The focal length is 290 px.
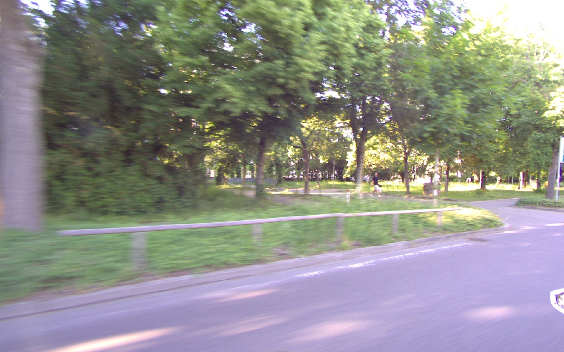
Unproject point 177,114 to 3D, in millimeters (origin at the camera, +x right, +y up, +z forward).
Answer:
(-3114, 1778, 8457)

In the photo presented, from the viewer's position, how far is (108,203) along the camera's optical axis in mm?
9135

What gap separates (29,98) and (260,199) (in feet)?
29.4

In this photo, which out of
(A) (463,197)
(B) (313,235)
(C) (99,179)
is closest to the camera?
(B) (313,235)

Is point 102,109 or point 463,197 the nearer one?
point 102,109

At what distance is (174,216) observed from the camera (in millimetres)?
10247

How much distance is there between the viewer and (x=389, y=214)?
732 cm

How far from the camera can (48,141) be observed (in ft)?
29.8

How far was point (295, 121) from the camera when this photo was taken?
32.9 ft

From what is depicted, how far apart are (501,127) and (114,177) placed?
26.2 meters

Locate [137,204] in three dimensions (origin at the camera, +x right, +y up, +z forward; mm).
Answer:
(-4805, -835, 9493)

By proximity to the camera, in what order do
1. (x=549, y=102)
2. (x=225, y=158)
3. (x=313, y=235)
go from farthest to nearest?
(x=225, y=158)
(x=549, y=102)
(x=313, y=235)

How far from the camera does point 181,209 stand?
10.9 m

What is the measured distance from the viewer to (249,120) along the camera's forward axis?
11073 mm

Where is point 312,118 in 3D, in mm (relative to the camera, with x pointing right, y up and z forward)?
(1274, 2572, 13092)

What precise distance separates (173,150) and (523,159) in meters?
29.1

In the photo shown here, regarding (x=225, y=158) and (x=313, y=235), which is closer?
(x=313, y=235)

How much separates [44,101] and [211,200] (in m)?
8.92

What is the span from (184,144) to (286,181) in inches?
1267

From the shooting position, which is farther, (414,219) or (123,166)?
(123,166)

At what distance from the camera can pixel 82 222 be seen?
8.38 m

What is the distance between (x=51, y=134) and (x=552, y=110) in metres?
22.0

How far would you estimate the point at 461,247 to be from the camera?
7246mm
